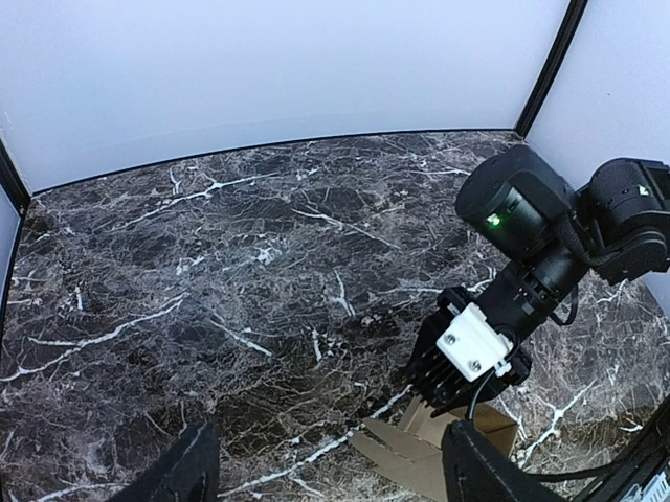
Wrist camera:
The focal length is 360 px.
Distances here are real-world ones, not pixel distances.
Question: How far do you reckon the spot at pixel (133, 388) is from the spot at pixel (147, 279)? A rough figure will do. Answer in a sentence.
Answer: As the crow flies, the spot at pixel (133, 388) to the spot at pixel (147, 279) is 15 cm.

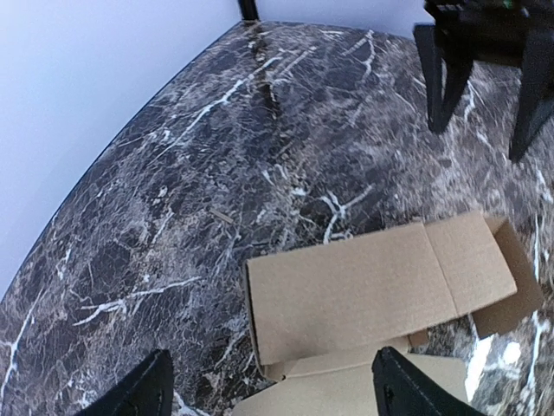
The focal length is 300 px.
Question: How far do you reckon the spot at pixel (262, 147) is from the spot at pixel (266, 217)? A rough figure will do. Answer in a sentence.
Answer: As the crow flies, the spot at pixel (262, 147) to the spot at pixel (266, 217) is 10 cm.

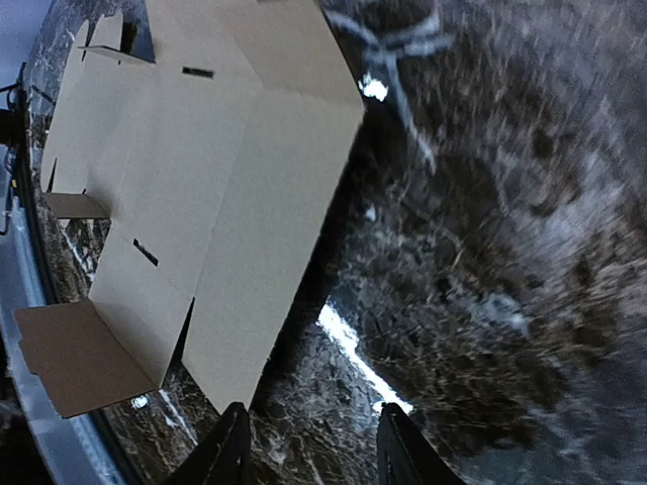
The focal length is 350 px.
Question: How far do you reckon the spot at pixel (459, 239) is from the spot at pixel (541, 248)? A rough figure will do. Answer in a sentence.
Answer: As the crow flies, the spot at pixel (459, 239) to the spot at pixel (541, 248) is 3 cm.

